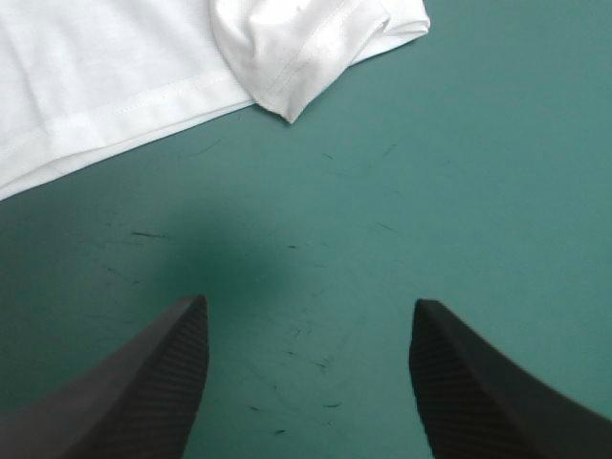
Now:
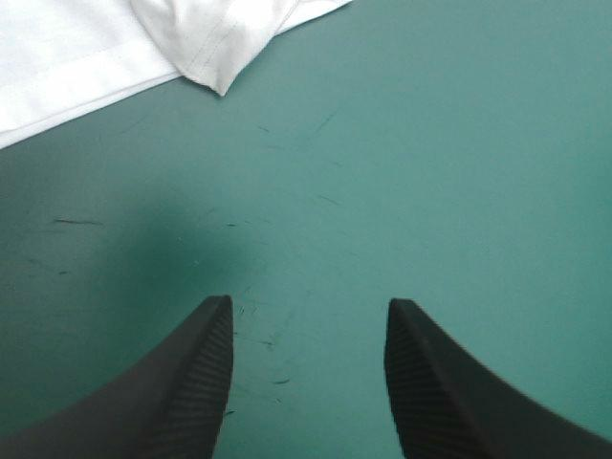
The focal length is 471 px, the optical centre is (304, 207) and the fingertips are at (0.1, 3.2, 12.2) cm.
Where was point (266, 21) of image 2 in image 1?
[339, 55]
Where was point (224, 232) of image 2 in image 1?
[284, 253]
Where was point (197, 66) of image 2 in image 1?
[270, 95]
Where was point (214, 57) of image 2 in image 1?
[287, 88]
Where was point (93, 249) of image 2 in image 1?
[163, 261]
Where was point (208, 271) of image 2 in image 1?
[268, 289]
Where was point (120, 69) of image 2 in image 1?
[200, 96]
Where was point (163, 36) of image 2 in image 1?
[241, 67]
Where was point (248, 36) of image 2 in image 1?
[321, 69]
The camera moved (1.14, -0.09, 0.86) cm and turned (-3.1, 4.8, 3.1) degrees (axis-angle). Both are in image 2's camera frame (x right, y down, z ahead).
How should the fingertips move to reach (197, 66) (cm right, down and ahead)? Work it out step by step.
Same point in image 1: (270, 95)
Lens distortion: small
Corrected for the turn = (270, 95) rotated by (3.1, -4.8, -3.1) degrees = (222, 70)
Disparity in x = 222 - 197 = 25 px
Pixels from centre = 222 - 304 = -82 px
Depth = (focal length * move right - pixels from centre * move ahead) / disparity = (471 * 1.14 - (-82) * 0.86) / 25 = (536.94 - (-70.52)) / 25 = 607.46 / 25 = 24.3 cm
Right of the camera = (x - centre x) * depth / focal length = (197 - 304) * 24.3 / 471 = -5.5 cm
Down from the camera = (y - centre y) * depth / focal length = (66 - 207) * 24.3 / 471 = -7.3 cm
Offset = (right, down, depth) - fingertips = (-5.5, -7.3, 24.3) - (0.1, 3.2, 12.2) = (-5.6, -10.5, 12.1) cm
Between the fingers? no
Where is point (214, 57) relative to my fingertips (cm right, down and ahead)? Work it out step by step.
Same point in image 1: (287, 88)
Lens distortion: small
Corrected for the turn = (287, 88) rotated by (3.1, -4.8, -3.1) degrees = (239, 62)
Disparity in x = 239 - 214 = 25 px
Pixels from centre = 239 - 304 = -65 px
Depth = (focal length * move right - pixels from centre * move ahead) / disparity = (471 * 1.14 - (-65) * 0.86) / 25 = (536.94 - (-55.9)) / 25 = 592.84 / 25 = 23.7 cm
Right of the camera = (x - centre x) * depth / focal length = (214 - 304) * 23.7 / 471 = -4.5 cm
Down from the camera = (y - centre y) * depth / focal length = (57 - 207) * 23.7 / 471 = -7.5 cm
Offset = (right, down, depth) - fingertips = (-4.5, -7.5, 23.7) - (0.1, 3.2, 12.2) = (-4.6, -10.7, 11.5) cm
Between the fingers? no
